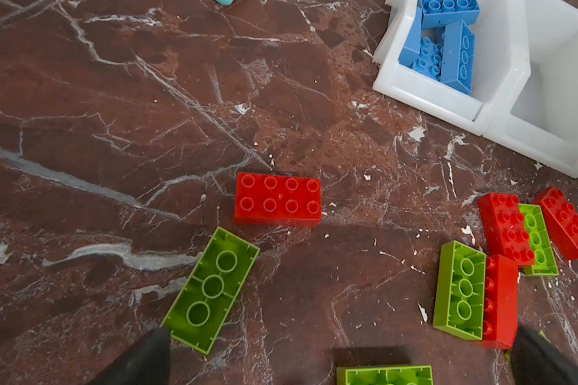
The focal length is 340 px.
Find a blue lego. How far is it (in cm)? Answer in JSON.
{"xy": [449, 7], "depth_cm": 38.9}
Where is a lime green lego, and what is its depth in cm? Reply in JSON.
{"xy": [459, 309], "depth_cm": 27.4}
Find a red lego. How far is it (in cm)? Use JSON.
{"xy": [275, 200], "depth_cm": 25.2}
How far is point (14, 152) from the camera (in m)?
0.227
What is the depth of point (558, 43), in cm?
43.4
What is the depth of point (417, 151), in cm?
34.1
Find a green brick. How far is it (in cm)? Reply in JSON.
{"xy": [197, 315], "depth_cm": 20.8}
